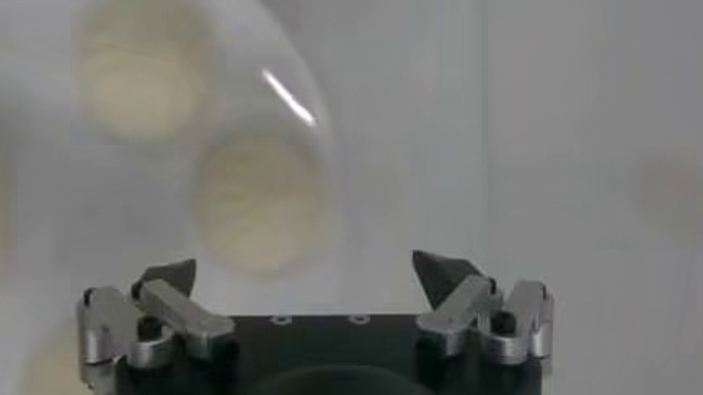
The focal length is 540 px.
What depth would a depth sensor at the camera report for the buns in millimeters?
345
Does one of the buns fit in 180 millimeters of space side to side?
yes
